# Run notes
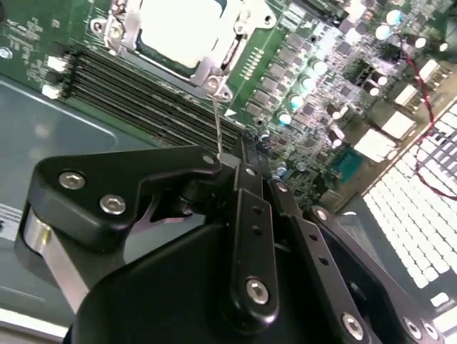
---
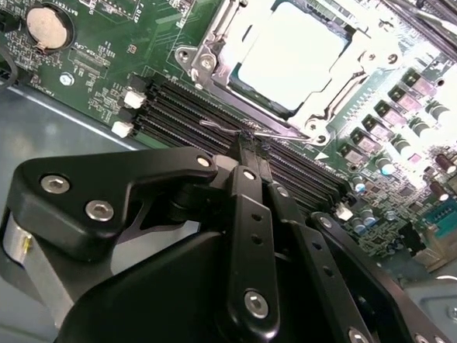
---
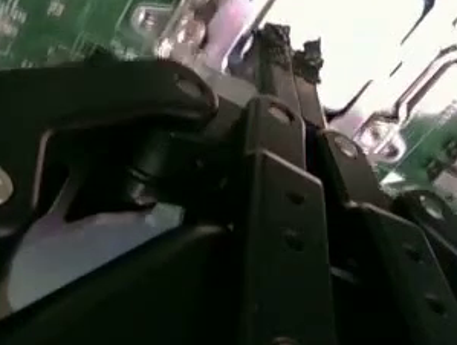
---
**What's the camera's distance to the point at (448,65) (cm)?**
18.4 cm

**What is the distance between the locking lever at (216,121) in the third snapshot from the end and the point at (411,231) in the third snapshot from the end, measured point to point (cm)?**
14.1 cm

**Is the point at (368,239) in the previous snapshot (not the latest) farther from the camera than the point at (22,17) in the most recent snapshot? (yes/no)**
Yes

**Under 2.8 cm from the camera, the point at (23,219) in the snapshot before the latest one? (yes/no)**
No

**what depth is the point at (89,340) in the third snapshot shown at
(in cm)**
6.6 cm

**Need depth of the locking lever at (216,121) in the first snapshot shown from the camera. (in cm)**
21.0 cm

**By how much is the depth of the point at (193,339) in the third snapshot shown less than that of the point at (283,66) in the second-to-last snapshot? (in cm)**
8.6 cm

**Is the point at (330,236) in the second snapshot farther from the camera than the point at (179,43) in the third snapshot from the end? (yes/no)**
No

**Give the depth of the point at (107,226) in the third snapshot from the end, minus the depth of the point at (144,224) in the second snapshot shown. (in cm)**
-3.5 cm

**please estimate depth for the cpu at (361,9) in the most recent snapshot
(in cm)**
16.9 cm

